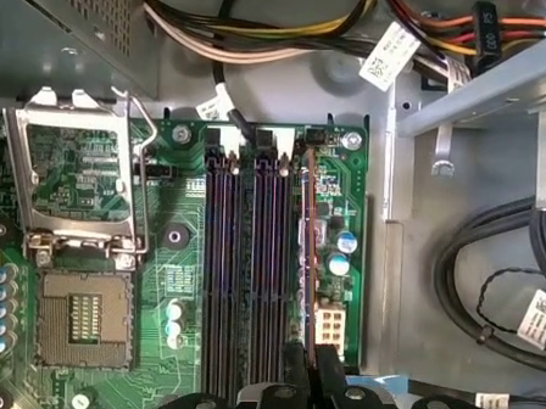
Quick one: depth of the surface at (105,225)?
[a] 4.2 cm [b] 43.7 cm [c] 20.0 cm [d] 9.1 cm
-> [c] 20.0 cm
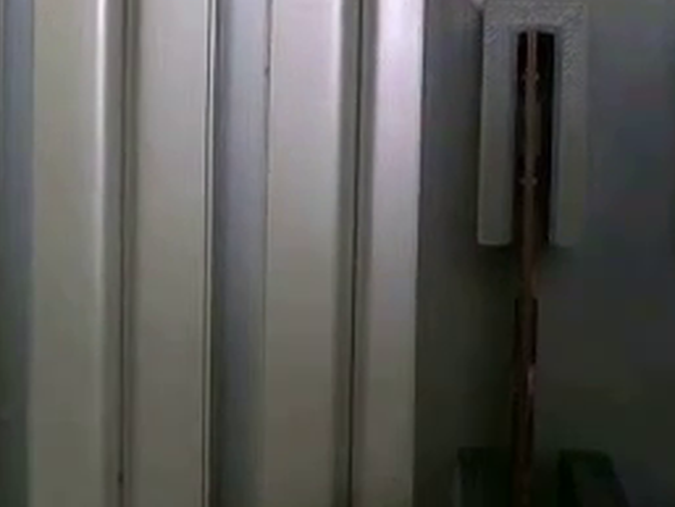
Quick one: depth of the grey holder near (642,48)?
[a] 15.9 cm [b] 29.9 cm
-> [a] 15.9 cm
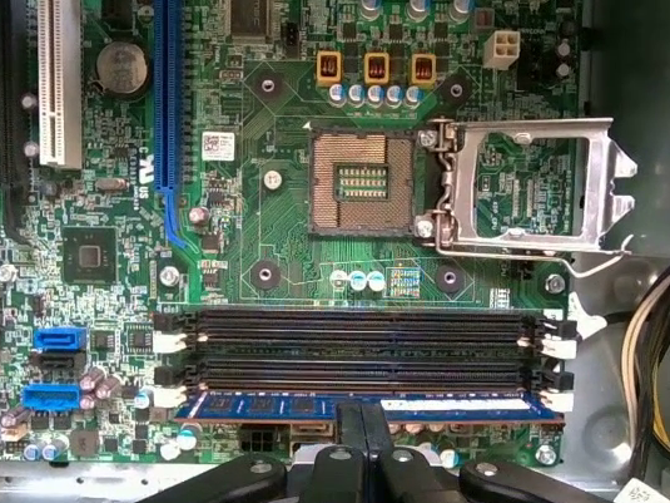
Quick one: depth of the CPU socket near (358,182)?
[a] 40.3 cm [b] 10.0 cm [c] 80.8 cm [d] 20.1 cm
-> [d] 20.1 cm
